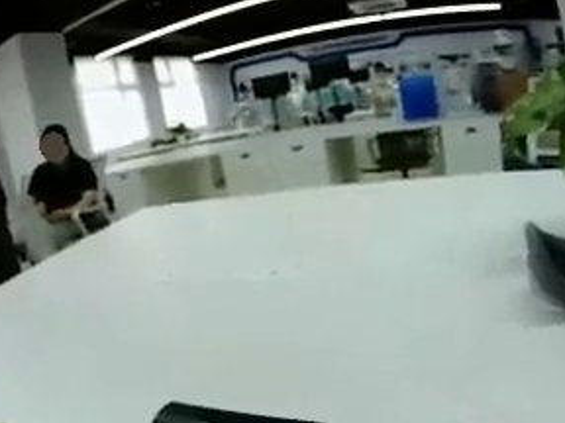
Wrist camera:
Q: Which is at a greater distance from the camera, the spot at pixel (x=87, y=73) or the spot at pixel (x=424, y=100)? Tell me briefly.
A: The spot at pixel (x=87, y=73), by depth.
Q: In three-dimensional space, how far apart are the spot at pixel (x=163, y=339) and the spot at pixel (x=57, y=134)? Answer in a sentence.
A: I'd say 1.93 m.
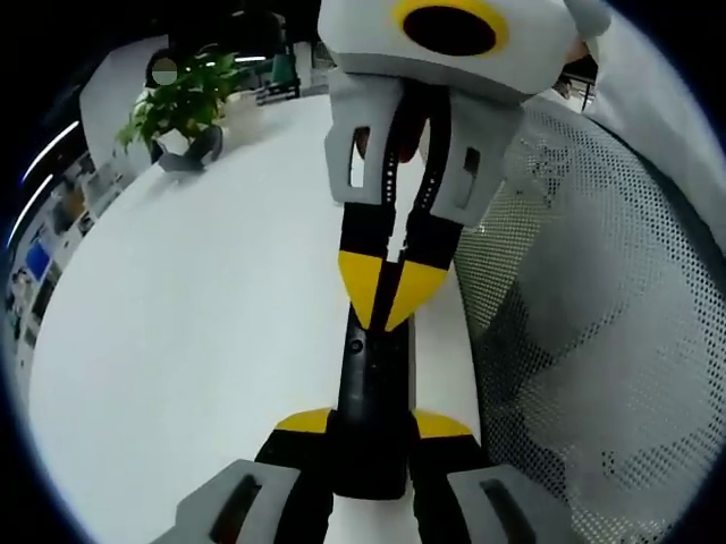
Q: Which is at a greater distance from the camera, the white worktop near (x=204, y=339) or the spot at pixel (x=251, y=167)? Tell me briefly.
A: The spot at pixel (x=251, y=167), by depth.
Q: In three-dimensional space, how far apart are the white worktop near (x=204, y=339) and the spot at pixel (x=387, y=202)? Answer in a sentence.
A: I'd say 0.17 m.
